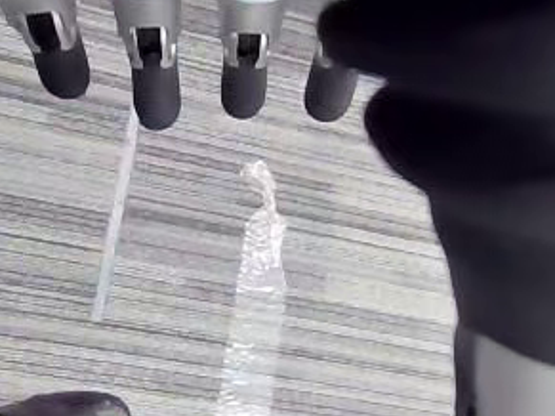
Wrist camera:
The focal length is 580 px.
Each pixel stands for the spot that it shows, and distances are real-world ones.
The spot at pixel (21, 54) and the spot at pixel (399, 376): distance? Answer: distance from the spot at pixel (21, 54) to the spot at pixel (399, 376) is roughly 59.3cm
How far off is the spot at pixel (348, 176) from whoever took this picture? Answer: The camera sees the spot at pixel (348, 176) at a depth of 75.7cm.
Depth-wise, the spot at pixel (399, 376) or the spot at pixel (31, 365): which comes first? Answer: Looking at the spot at pixel (399, 376) and the spot at pixel (31, 365), what sits nearer the lens is the spot at pixel (31, 365).
